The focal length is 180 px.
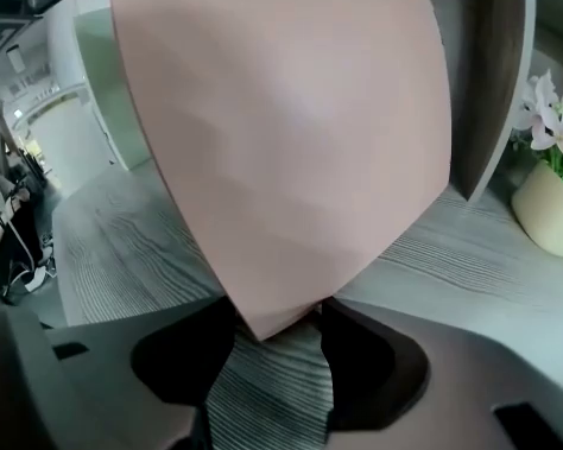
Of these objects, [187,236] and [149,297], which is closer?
[149,297]

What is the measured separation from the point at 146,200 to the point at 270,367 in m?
0.244

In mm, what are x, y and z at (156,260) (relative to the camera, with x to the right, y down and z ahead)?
(-113, 34, 143)

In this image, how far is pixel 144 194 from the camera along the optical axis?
8.67 inches

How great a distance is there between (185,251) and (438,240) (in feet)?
0.729

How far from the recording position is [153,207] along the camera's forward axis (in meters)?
0.196

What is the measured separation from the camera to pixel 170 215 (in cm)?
18.2

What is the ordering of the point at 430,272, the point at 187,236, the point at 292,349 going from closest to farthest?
1. the point at 292,349
2. the point at 430,272
3. the point at 187,236

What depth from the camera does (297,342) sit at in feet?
0.312

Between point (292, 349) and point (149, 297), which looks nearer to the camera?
point (292, 349)

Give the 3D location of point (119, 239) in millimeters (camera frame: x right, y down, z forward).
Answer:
(-186, 20, 164)

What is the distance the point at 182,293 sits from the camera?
121 mm

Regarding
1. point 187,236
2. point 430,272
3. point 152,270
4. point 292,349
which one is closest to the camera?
point 292,349

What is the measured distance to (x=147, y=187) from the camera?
233mm

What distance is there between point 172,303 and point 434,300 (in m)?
0.188

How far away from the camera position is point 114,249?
0.154 m

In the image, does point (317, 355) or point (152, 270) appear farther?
point (152, 270)

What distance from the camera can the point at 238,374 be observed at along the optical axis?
97 millimetres

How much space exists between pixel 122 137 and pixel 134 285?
321 millimetres

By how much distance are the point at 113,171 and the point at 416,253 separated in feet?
1.780

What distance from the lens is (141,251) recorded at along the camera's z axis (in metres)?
0.151

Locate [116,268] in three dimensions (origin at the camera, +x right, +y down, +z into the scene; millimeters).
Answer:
(-161, 47, 138)

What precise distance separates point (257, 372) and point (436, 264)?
14.6 cm
